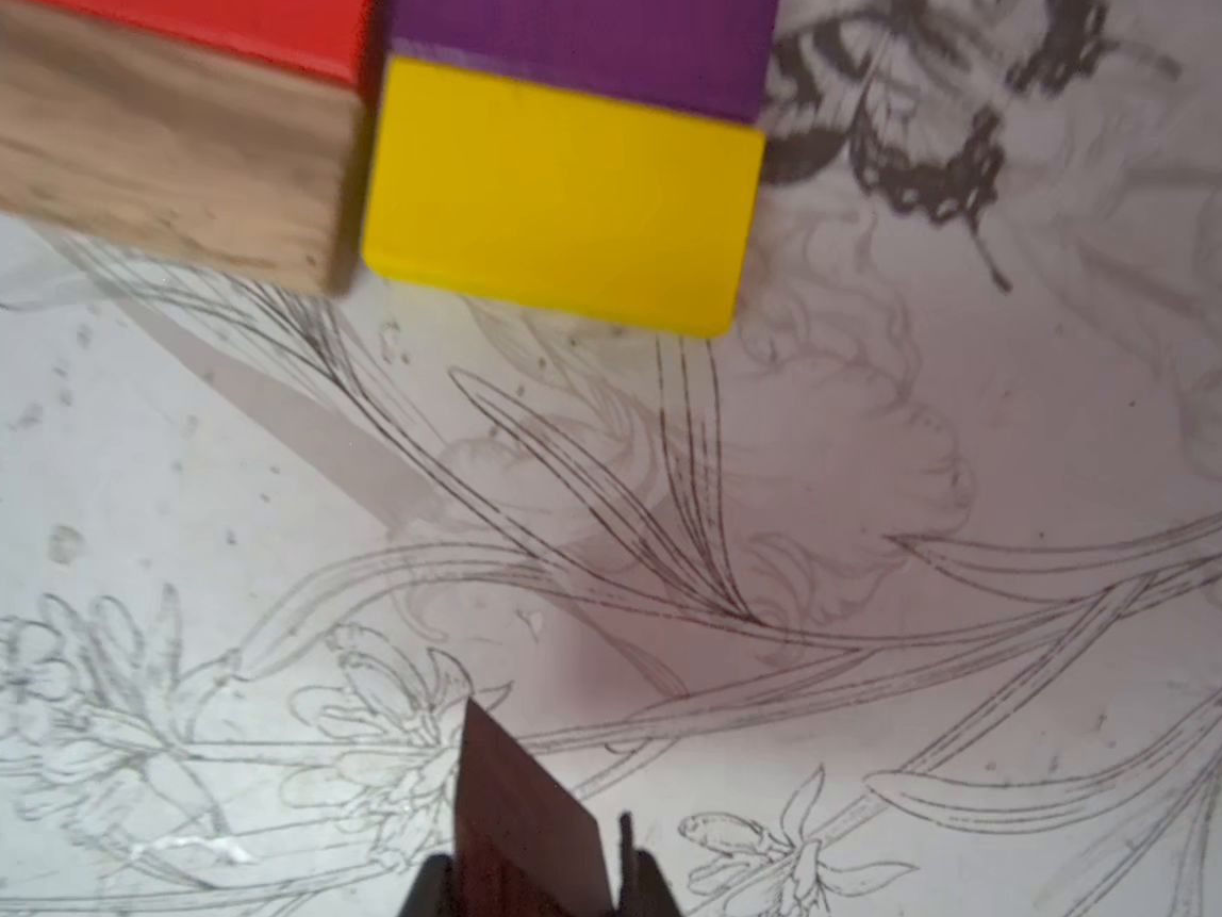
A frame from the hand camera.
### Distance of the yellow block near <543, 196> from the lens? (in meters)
0.114 m

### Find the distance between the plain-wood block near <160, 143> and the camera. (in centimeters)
11.2 cm

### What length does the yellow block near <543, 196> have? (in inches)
2.4 in

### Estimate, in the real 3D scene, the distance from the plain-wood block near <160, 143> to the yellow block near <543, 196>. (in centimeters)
6.0 cm

